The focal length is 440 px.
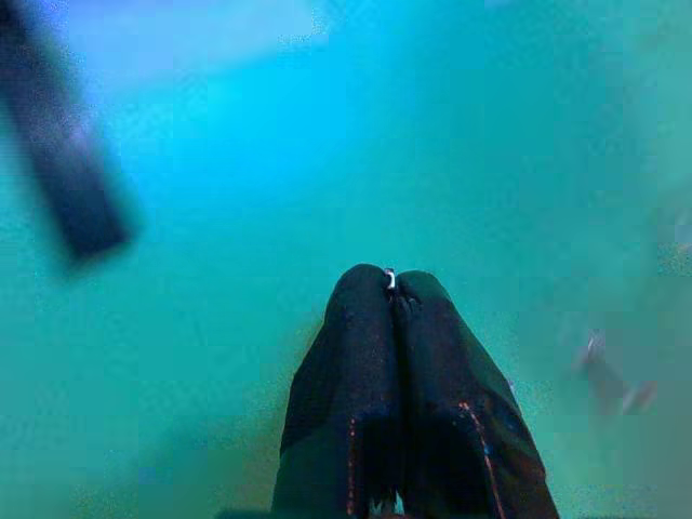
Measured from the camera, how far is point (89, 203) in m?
0.101

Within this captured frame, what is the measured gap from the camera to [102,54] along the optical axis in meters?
0.102

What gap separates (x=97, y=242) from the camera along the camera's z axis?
3.99 inches

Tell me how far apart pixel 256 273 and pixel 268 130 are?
0.124 feet

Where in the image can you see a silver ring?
(388, 278)

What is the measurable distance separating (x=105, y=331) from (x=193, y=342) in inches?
0.77

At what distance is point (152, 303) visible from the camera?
10.5 centimetres

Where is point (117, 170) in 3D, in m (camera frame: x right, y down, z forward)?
(-0.055, -0.021, 0.103)

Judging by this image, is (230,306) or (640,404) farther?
(640,404)

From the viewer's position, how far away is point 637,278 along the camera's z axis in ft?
0.565

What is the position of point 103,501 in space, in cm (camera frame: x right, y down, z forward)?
(-5.6, 5.5, 9.9)

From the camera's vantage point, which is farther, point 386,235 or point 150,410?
point 386,235

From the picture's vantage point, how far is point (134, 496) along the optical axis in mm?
101

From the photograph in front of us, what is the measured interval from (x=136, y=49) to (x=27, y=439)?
0.302 ft

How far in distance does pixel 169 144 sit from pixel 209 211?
0.019m

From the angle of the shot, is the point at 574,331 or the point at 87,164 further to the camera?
the point at 574,331

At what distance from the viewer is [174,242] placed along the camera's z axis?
0.107 metres

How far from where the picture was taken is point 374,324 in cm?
7.2
